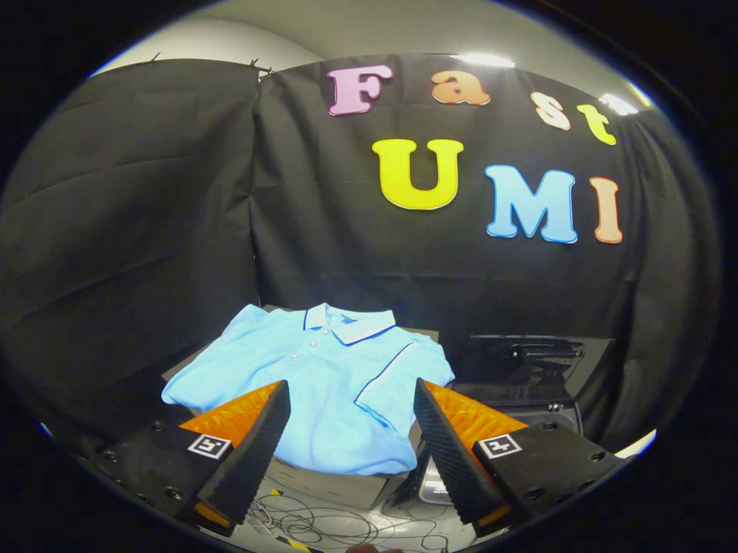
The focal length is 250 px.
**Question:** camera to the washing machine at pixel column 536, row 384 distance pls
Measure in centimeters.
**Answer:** I'd estimate 40.9 centimeters.

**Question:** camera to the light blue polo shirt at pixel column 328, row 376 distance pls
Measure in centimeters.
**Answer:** I'd estimate 29.0 centimeters.

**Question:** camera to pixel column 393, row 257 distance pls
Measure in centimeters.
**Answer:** I'd estimate 93.8 centimeters.

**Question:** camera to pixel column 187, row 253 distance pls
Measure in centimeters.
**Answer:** I'd estimate 68.5 centimeters.

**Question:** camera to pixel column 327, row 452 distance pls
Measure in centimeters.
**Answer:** I'd estimate 17.9 centimeters.

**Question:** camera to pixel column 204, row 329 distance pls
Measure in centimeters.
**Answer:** I'd estimate 75.3 centimeters.

